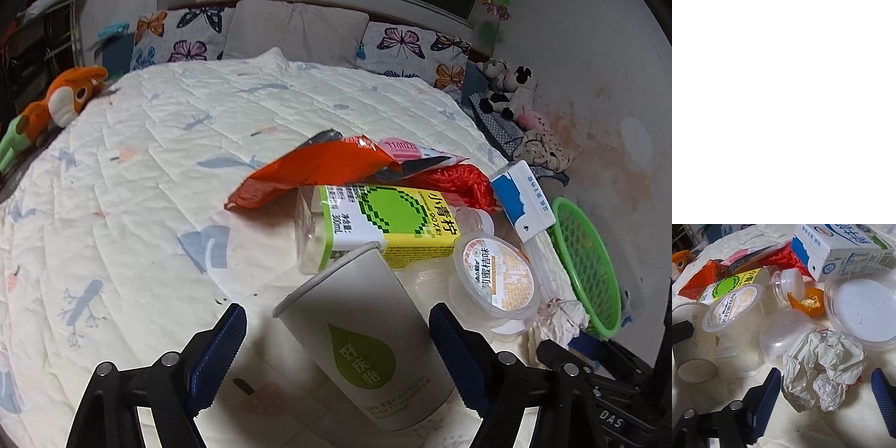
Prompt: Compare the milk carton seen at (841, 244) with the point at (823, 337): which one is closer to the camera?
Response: The point at (823, 337)

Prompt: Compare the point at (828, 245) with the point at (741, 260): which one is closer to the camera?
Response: The point at (828, 245)

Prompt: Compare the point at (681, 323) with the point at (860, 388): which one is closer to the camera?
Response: The point at (860, 388)

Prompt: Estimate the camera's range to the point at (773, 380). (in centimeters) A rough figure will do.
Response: About 11 cm

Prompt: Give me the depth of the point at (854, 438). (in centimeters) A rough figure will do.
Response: About 10 cm

